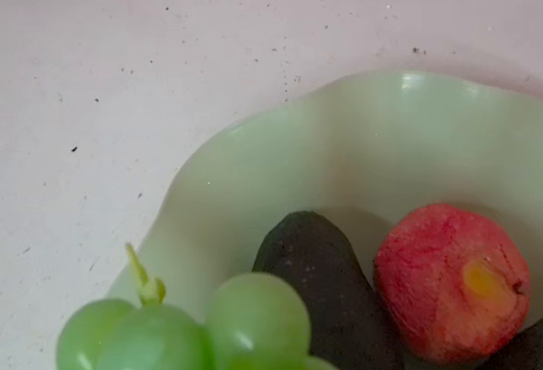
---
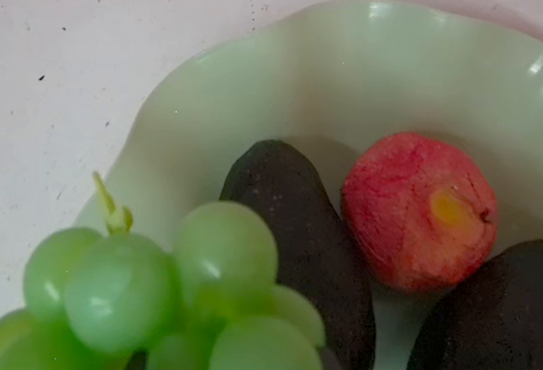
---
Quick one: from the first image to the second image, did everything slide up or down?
Up

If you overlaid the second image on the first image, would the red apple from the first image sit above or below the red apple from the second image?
Below

